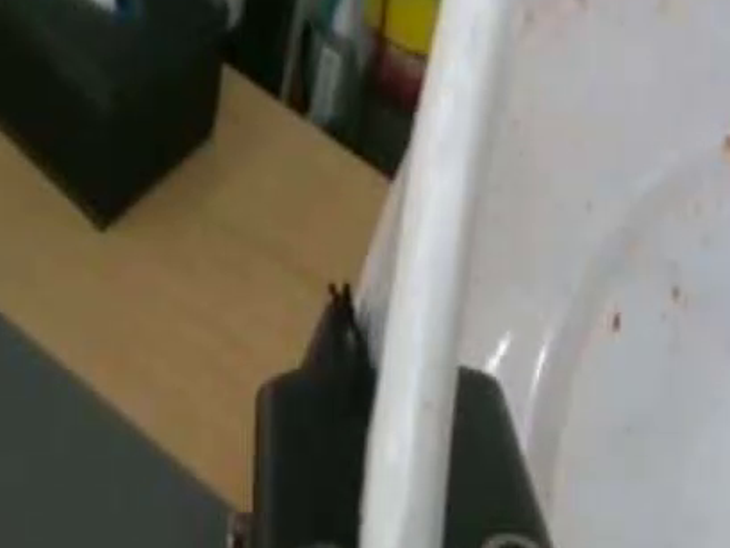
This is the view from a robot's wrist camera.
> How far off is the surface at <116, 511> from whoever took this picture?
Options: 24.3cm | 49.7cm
49.7cm
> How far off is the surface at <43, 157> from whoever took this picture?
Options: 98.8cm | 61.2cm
61.2cm
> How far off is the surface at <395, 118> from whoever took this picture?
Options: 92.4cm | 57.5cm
92.4cm
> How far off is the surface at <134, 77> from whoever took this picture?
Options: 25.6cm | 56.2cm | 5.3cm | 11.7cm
56.2cm
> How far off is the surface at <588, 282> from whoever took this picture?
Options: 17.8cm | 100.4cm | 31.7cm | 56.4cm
17.8cm
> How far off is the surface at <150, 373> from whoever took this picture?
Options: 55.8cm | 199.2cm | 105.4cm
55.8cm
